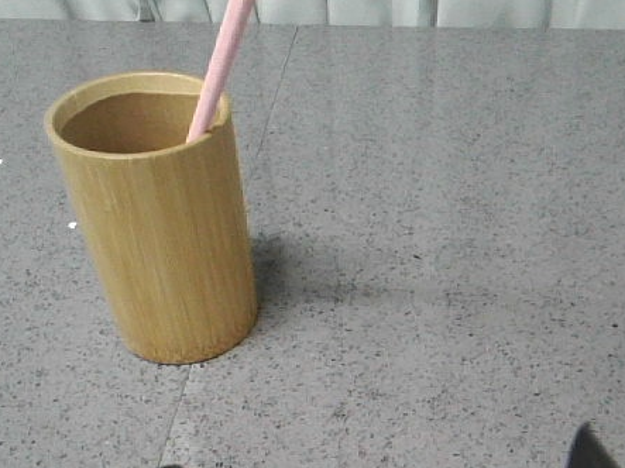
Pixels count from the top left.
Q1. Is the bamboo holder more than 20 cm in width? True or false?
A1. False.

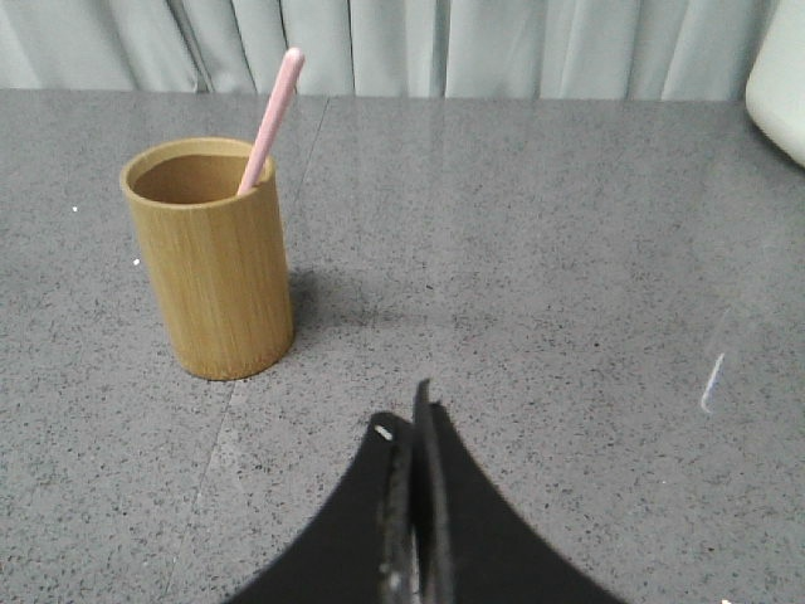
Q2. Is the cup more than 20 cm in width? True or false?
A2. False.

